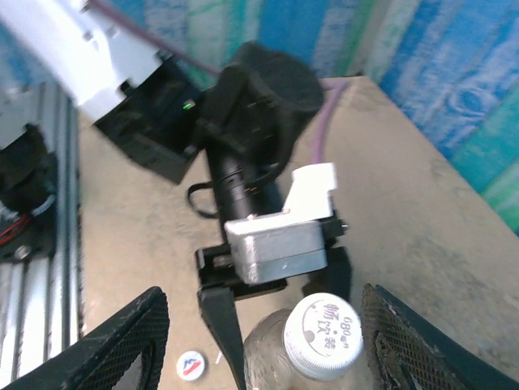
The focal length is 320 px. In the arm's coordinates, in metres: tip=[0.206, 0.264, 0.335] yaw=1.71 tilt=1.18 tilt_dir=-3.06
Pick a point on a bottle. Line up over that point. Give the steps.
Bottle: at (303, 348)
Where the gripper would land: (233, 377)
Gap right in the picture ≈ 0.021 m
Gap up in the picture ≈ -0.005 m (measured parallel to the ground, though from here the point appears above the landing spot)
Picture right, in the arm's axes = (cos(yaw), sin(yaw)) = (cos(1.71), sin(1.71)) = (-0.139, 0.990)
Picture up, in the arm's axes = (-sin(yaw), cos(yaw)) = (-0.990, -0.139)
Move = gap right · picture right + gap up · picture up = 0.021 · (-0.139, 0.990) + (-0.005) · (-0.990, -0.139) = (0.002, 0.021) m
Goal = tip + move = (0.206, 0.264) + (0.002, 0.021) = (0.208, 0.285) m
Distance to move = √(0.002² + 0.021²) = 0.021 m
Lined up to begin with (within 0.02 m)? 0.021 ≥ 0.02, so no
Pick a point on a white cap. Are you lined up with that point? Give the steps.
White cap: at (323, 335)
Where the gripper would land: (233, 377)
Gap right in the picture ≈ 0.028 m
Gap up in the picture ≈ 0.000 m
Picture right, in the arm's axes = (cos(yaw), sin(yaw)) = (cos(1.71), sin(1.71)) = (-0.139, 0.990)
Picture up, in the arm's axes = (-sin(yaw), cos(yaw)) = (-0.990, -0.139)
Move = gap right · picture right + gap up · picture up = 0.028 · (-0.139, 0.990) + 0.000 · (-0.990, -0.139) = (-0.004, 0.028) m
Goal = tip + move = (0.206, 0.264) + (-0.004, 0.028) = (0.202, 0.292) m
Distance to move = √((-0.004)² + 0.028²) = 0.028 m
Lined up (within 0.02 m)? 0.028 ≥ 0.02, so no
